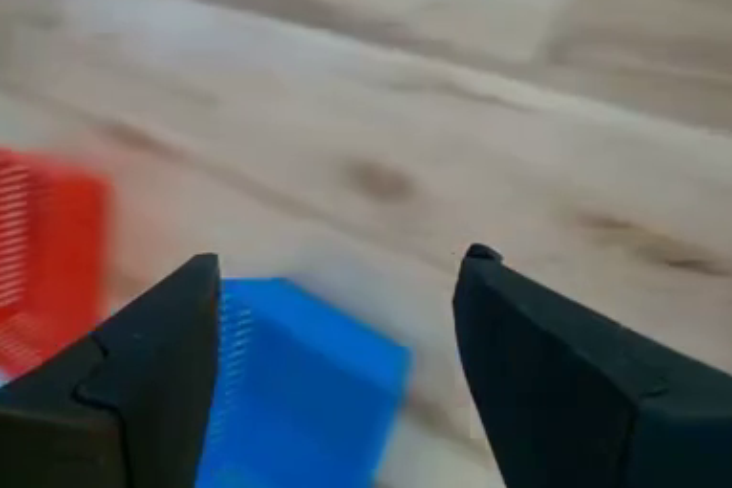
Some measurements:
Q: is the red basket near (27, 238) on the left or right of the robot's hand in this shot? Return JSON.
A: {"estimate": "left"}
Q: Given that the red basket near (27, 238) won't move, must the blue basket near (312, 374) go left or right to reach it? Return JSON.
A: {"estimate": "left"}
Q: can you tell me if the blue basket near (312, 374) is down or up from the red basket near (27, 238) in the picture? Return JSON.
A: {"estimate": "down"}
